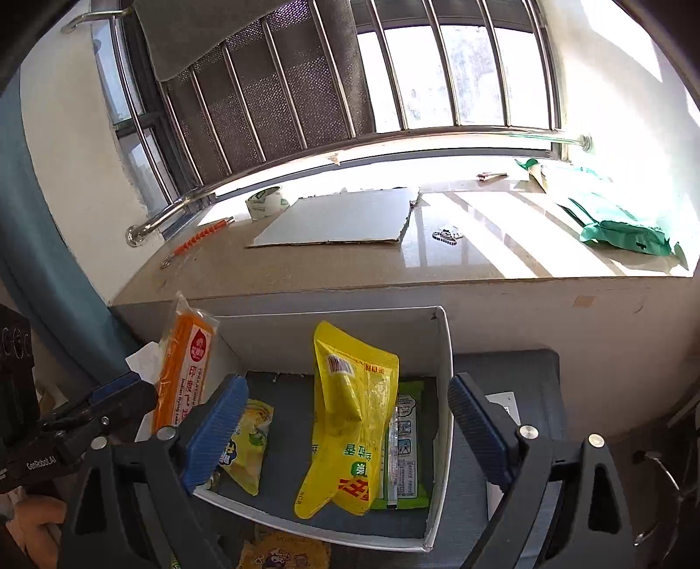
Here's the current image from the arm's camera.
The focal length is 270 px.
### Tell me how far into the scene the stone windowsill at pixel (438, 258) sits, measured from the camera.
About 0.296 m from the camera.

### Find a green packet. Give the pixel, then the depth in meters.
(408, 441), 0.247 m

